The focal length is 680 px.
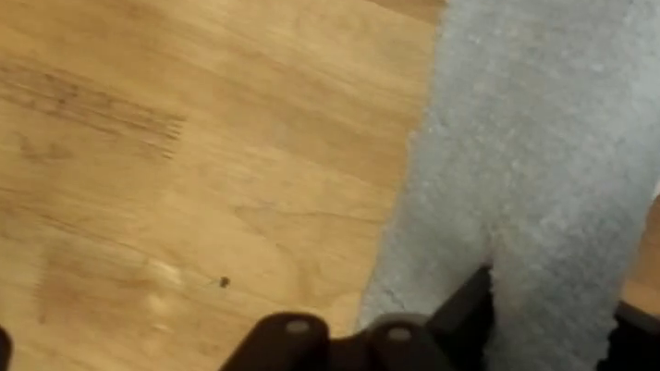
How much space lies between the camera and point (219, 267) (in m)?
0.344

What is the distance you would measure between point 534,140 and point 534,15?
0.026 m

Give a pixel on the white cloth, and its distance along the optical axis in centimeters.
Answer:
[575, 55], 12.8 centimeters

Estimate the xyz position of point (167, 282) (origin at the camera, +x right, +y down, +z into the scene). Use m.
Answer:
(-0.081, 0.049, 0.351)

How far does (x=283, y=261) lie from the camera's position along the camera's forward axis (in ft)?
1.108

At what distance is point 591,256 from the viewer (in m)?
0.126

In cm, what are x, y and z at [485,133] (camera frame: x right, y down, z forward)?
(3.4, -1.1, 14.7)

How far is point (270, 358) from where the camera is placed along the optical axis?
0.368 ft

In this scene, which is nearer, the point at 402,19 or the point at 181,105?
the point at 402,19

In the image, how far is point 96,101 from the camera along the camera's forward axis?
0.331m

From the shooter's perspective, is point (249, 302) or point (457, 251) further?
point (249, 302)

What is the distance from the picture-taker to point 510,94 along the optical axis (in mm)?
141

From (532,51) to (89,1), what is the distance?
0.793 ft

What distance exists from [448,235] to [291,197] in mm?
174

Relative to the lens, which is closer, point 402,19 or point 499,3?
point 499,3

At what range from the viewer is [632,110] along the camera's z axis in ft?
0.400

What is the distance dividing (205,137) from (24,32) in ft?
0.309

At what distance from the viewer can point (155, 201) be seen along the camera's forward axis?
34.0cm
